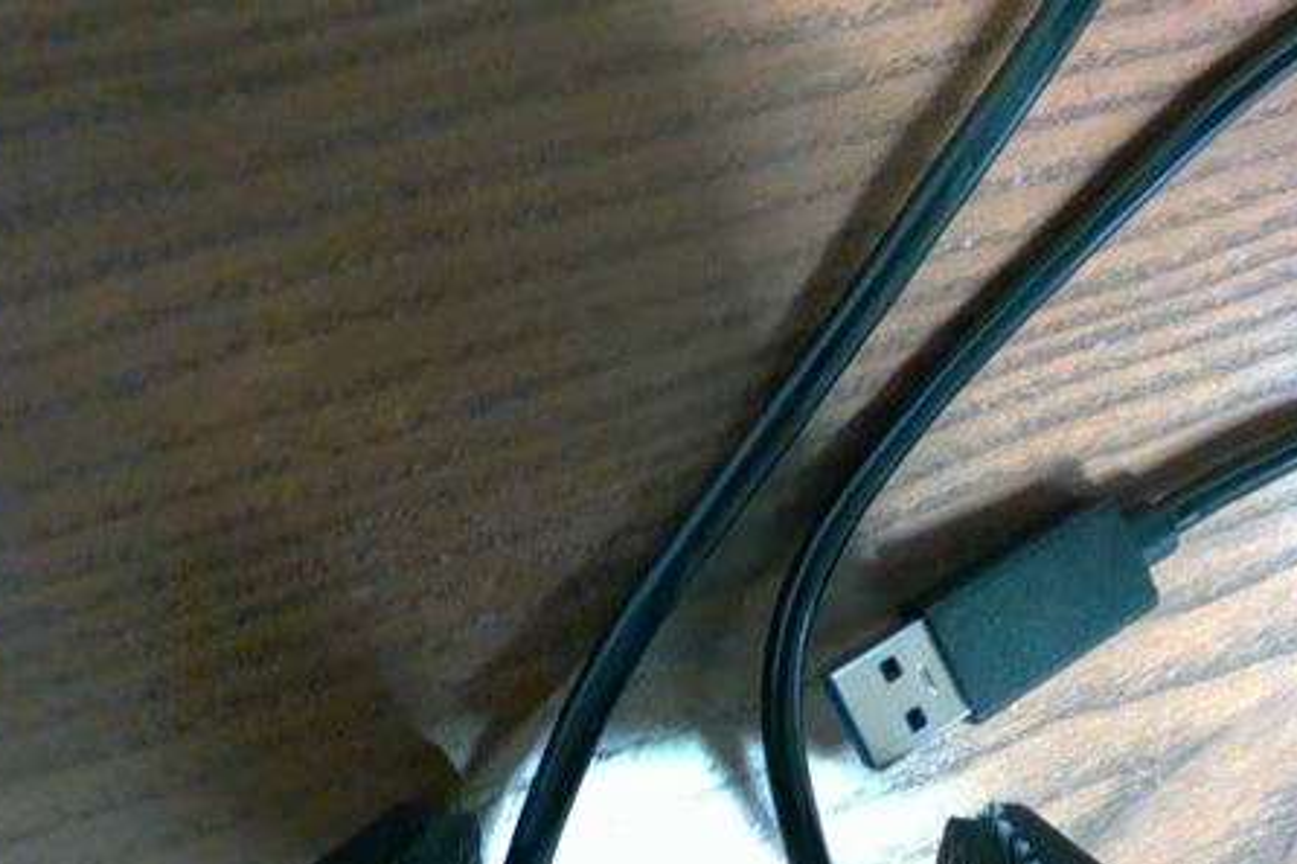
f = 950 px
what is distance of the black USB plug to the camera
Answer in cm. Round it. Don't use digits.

Eleven centimetres.

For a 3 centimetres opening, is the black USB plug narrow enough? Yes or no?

Yes.

